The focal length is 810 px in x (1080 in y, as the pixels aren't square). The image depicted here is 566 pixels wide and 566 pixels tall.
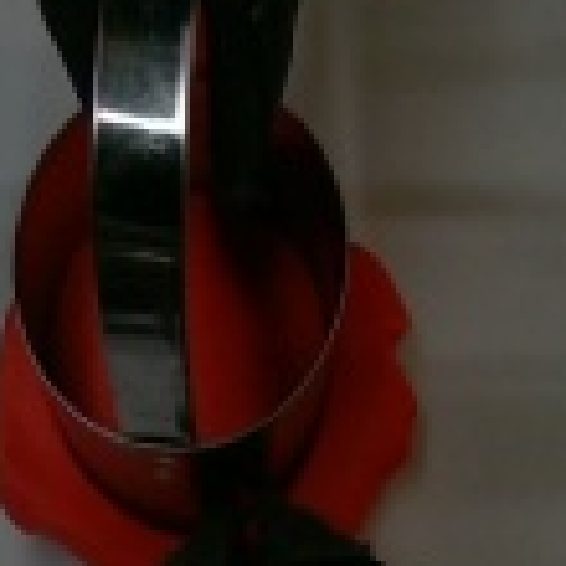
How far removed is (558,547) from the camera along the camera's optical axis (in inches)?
6.26

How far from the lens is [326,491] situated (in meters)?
0.15

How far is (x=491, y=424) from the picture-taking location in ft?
0.56

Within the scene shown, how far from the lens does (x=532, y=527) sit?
0.16 meters

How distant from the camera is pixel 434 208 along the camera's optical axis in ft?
0.65

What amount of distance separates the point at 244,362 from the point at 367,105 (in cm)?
8.2

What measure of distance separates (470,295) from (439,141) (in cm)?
3.5

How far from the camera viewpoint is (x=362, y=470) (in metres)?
0.15

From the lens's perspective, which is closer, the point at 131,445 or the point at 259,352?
the point at 131,445

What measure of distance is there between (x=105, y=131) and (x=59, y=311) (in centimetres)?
4.2

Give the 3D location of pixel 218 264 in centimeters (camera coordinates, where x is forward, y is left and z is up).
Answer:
(15.6, 1.3, 0.2)

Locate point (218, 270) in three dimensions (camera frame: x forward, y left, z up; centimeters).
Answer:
(15.5, 1.2, 0.2)

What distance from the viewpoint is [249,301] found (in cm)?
15.4

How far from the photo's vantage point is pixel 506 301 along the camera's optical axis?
186 mm

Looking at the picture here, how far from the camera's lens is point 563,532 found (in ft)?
0.53

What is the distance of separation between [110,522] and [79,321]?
0.03 meters

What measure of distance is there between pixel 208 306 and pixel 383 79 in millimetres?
86

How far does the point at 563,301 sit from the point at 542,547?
47 mm

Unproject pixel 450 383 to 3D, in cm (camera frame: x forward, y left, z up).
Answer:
(17.5, -3.6, -1.7)
